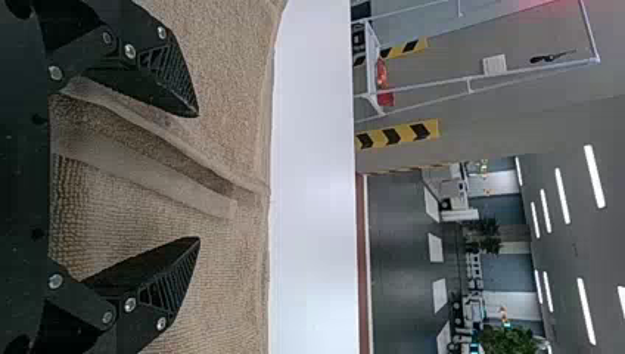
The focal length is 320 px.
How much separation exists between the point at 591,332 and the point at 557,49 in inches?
275.76

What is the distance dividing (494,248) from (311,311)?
1390.3 centimetres

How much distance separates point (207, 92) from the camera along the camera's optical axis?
23.5 cm

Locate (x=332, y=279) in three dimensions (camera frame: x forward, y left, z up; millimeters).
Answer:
(401, -19, -130)

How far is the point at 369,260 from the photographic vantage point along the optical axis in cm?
304.8

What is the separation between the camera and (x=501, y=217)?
39.430 feet

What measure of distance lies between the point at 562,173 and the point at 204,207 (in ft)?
27.733

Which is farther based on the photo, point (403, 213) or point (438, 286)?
point (438, 286)

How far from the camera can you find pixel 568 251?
7.043 metres

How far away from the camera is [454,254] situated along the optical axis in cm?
969.2

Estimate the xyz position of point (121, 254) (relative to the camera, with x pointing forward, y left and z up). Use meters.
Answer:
(0.170, 0.105, -0.042)

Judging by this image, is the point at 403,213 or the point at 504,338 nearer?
the point at 403,213

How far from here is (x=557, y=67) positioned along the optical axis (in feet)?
5.193

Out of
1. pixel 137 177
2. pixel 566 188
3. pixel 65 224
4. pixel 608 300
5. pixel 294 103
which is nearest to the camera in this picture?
pixel 65 224

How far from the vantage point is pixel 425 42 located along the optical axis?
2.203 metres

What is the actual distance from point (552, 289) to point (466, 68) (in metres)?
9.958

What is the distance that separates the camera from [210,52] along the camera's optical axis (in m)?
0.242

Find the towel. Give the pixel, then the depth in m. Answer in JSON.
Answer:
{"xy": [227, 266], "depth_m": 0.235}
